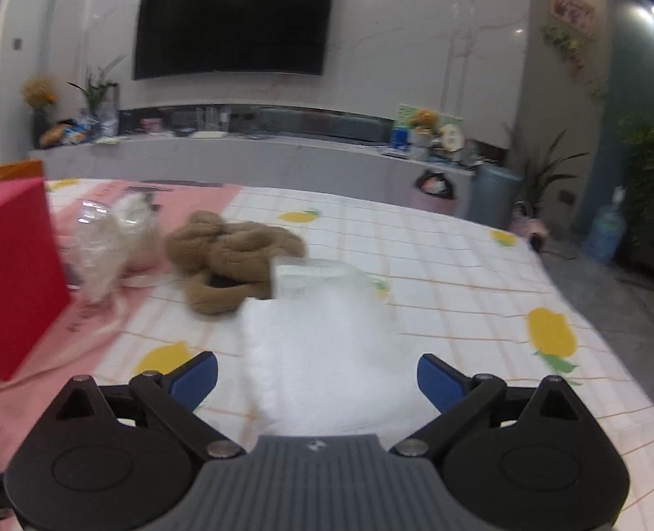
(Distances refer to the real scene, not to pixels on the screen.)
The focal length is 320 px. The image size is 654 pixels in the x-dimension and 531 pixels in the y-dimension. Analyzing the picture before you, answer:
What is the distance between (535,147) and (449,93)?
2.162 ft

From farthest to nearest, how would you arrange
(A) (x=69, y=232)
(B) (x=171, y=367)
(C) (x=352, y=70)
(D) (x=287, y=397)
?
(C) (x=352, y=70) → (A) (x=69, y=232) → (B) (x=171, y=367) → (D) (x=287, y=397)

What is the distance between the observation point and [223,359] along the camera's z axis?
0.662ft

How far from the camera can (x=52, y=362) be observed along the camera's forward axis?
0.530ft

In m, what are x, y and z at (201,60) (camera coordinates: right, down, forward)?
(-0.686, -1.156, 1.428)

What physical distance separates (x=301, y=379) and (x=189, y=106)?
1.98 meters

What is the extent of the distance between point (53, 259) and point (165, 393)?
21.5 cm

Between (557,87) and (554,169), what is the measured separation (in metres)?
0.56

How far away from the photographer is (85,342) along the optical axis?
0.593 feet

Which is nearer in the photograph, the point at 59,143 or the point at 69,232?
the point at 69,232

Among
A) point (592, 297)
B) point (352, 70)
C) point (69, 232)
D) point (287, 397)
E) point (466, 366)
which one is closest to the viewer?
point (287, 397)

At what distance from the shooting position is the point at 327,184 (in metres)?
1.60

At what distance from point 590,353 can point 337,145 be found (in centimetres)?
155.5

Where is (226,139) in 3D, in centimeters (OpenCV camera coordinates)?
(-51.0, -65.3, 151.0)

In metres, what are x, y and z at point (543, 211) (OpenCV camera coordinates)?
(1.472, -0.382, 1.814)

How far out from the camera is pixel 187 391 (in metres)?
0.10

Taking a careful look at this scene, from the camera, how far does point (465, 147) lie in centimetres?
162.5

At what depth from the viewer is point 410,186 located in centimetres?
157.1

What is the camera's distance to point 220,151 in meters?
1.54

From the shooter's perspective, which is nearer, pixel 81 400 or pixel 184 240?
pixel 81 400

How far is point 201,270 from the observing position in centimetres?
26.1

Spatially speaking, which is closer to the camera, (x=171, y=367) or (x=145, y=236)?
(x=171, y=367)

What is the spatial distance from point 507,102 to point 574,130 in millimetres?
566
